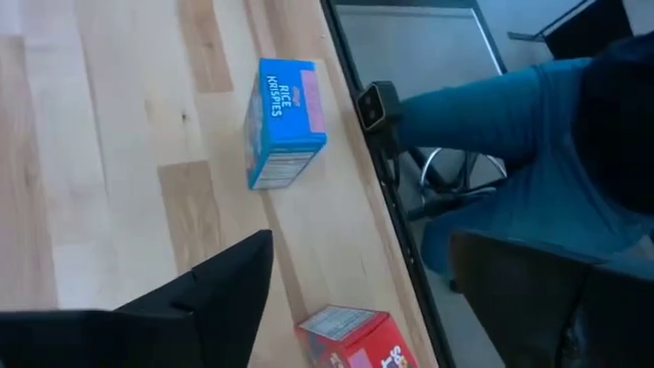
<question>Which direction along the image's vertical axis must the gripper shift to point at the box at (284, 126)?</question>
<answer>In the camera picture, the vertical way to aim at the box at (284, 126) is up.</answer>
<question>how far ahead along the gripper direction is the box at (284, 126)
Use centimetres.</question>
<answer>The axial distance from the jaws to the box at (284, 126) is 14.3 centimeters.</answer>
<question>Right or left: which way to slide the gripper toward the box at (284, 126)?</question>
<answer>The box at (284, 126) is positioned to the gripper's left.</answer>
